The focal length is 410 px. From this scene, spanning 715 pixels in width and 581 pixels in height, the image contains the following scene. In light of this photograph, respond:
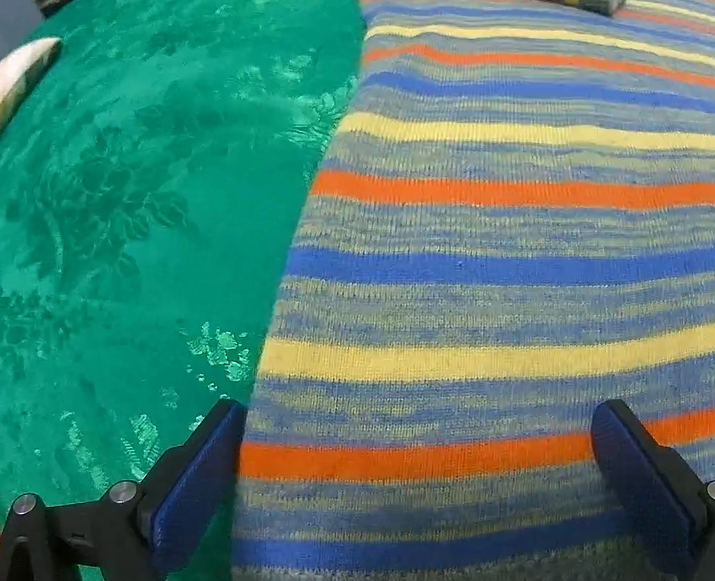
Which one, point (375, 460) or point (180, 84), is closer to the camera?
point (375, 460)

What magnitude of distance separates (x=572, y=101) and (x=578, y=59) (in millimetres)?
34

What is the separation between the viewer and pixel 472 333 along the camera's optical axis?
0.103 meters

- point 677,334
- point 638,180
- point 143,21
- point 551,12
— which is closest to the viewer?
point 677,334

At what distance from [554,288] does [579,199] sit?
0.033 meters

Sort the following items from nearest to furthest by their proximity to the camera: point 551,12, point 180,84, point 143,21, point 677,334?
point 677,334
point 551,12
point 180,84
point 143,21

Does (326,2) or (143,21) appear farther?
(143,21)

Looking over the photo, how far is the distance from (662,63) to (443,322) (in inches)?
6.55

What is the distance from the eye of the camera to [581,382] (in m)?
0.092

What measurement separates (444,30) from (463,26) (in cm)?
1.0

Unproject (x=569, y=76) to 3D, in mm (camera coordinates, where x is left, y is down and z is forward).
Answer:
(-83, -87, 133)

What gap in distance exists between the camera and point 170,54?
221 millimetres

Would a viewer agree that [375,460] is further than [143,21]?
No

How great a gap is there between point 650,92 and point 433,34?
0.326ft

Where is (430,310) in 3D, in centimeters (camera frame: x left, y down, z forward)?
(-1.9, 0.5, 10.7)

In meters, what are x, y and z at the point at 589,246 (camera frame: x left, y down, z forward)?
(-0.067, -0.013, 0.105)

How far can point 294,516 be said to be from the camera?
9.1cm

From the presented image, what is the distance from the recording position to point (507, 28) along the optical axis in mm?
155

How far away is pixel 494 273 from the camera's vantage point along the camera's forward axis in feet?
0.354

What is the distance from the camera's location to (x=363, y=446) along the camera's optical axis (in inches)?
3.78

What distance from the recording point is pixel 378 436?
3.80 inches

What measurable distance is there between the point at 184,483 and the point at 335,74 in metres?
0.167

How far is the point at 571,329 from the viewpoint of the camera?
9.7 cm
